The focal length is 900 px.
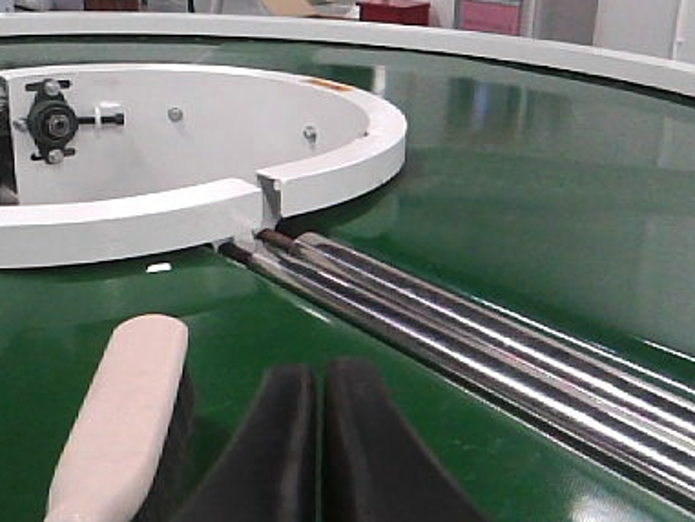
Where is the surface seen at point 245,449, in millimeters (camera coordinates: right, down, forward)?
(-11, 20, 97)

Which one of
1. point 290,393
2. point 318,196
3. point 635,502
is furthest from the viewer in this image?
point 318,196

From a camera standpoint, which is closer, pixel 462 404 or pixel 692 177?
pixel 462 404

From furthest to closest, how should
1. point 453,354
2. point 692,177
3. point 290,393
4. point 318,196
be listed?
point 692,177 → point 318,196 → point 453,354 → point 290,393

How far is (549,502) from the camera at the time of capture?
42.0cm

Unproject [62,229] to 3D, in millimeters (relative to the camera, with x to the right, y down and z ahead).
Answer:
(-196, -22, 617)

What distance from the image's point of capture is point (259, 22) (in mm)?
1696

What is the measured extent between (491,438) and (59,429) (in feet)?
0.707

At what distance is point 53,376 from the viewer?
501 mm

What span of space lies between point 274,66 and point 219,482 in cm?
138.0

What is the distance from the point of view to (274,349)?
54.2 cm

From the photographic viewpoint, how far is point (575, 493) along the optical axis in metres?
0.426

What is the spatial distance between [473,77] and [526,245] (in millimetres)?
694

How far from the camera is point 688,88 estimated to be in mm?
1268

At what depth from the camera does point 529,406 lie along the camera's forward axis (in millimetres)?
494

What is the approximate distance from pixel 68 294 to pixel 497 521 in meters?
0.324

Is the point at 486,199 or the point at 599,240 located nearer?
the point at 599,240

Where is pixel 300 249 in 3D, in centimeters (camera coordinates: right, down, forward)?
(-3.5, -0.9, 68.4)

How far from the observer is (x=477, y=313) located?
598mm

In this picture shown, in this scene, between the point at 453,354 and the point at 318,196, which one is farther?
the point at 318,196

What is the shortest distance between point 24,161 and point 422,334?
2.372 feet

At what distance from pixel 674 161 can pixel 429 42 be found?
686mm

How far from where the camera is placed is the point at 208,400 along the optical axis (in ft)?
1.597
